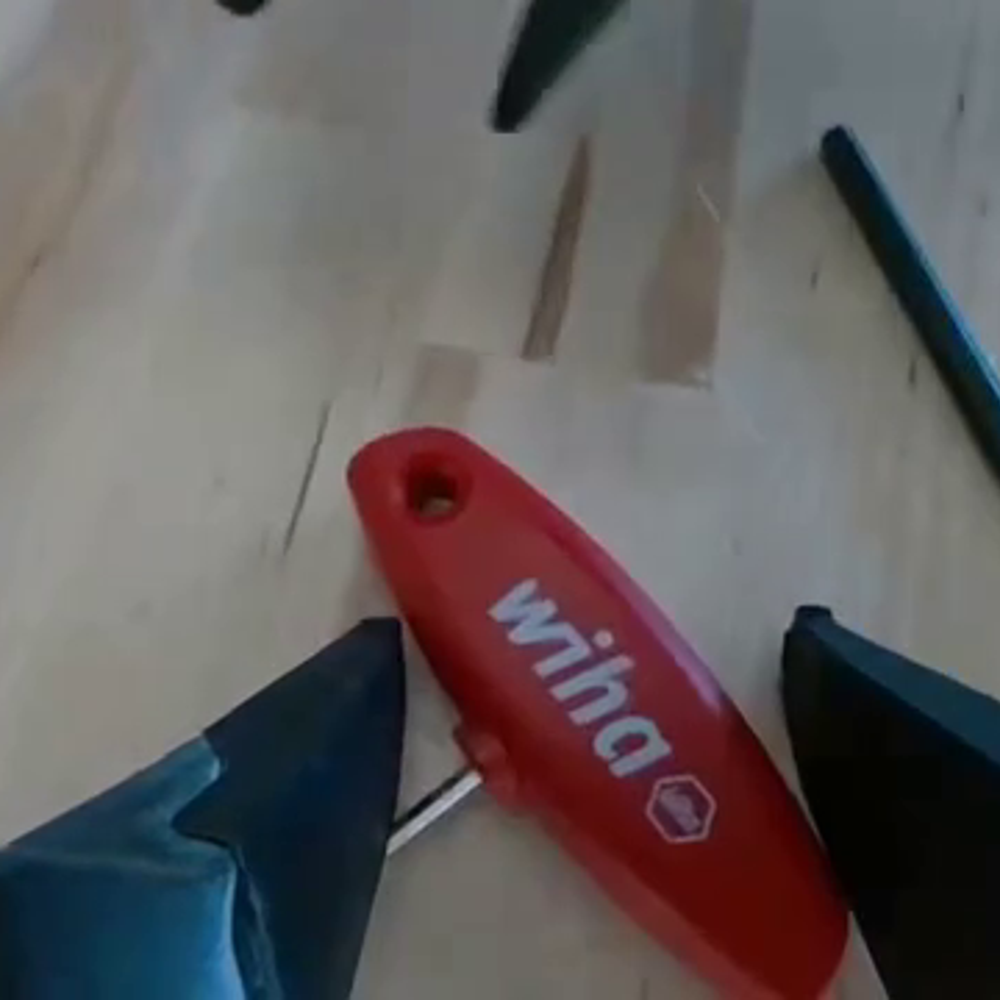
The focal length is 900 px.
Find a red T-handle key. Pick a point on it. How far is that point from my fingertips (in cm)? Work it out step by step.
Where the fingertips would meet: at (601, 655), depth ≈ 10.9 cm
Red T-handle key: at (604, 734), depth ≈ 9.4 cm
Ahead = object depth - fingertip depth = 9.4 - 10.9 = -1.5 cm
Right of the fingertips ≈ -0.1 cm
Down from the fingertips ≈ 0.6 cm
Straight-line distance = √(ahead² + right² + down²) = √((-1.5)² + (-0.1)² + 0.6²) = 1.6 cm
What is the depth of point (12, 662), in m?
0.111
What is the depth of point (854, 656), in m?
0.090
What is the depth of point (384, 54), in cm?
15.9
